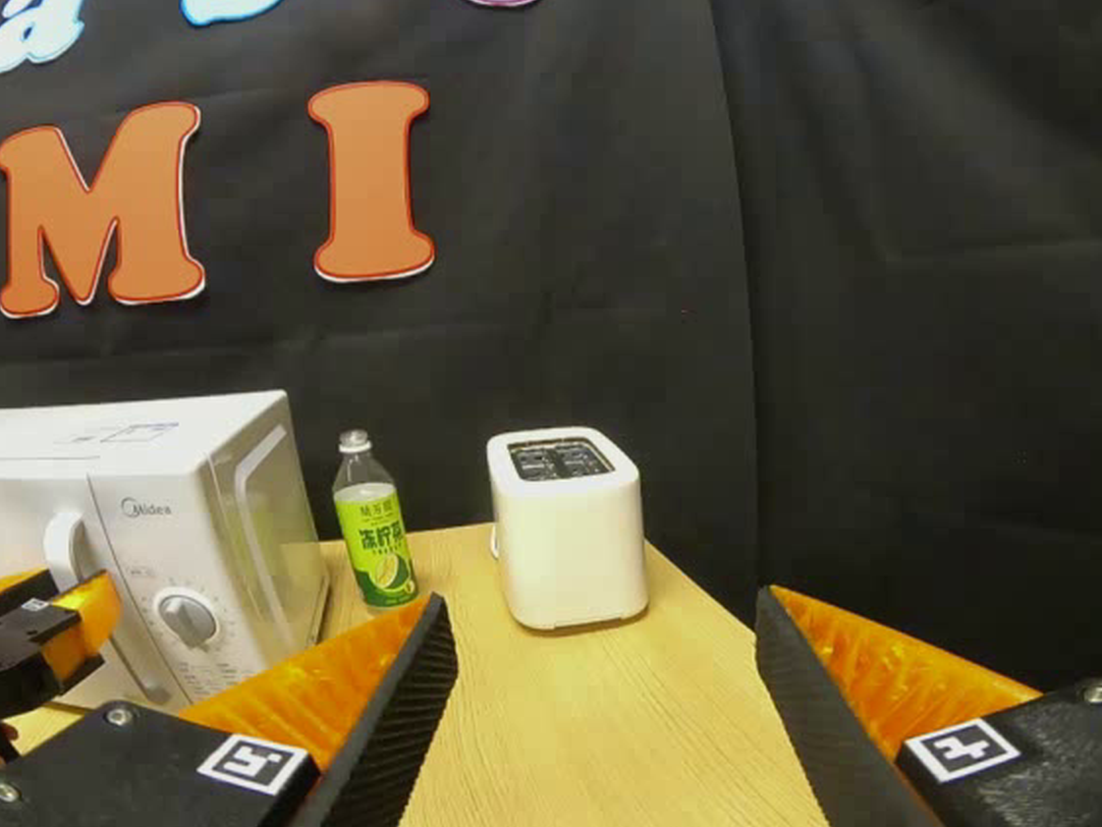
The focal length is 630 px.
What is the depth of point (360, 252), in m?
0.843
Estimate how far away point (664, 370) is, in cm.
99.7
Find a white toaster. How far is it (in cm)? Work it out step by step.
Position in the image: (562, 525)
Endpoints: (494, 535), (643, 522)
Size in pixels = √((643 − 494)² + (535 − 522)²) = 150 px
Actual size ≈ 12.6 cm
Depth = focal length × actual size ÷ size in pixels = 630 × 12.6 ÷ 150 = 52.9 cm
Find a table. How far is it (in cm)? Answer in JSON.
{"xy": [588, 800], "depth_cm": 27.1}
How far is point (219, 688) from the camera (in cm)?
29.7
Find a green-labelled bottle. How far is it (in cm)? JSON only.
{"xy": [372, 541], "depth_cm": 52.2}
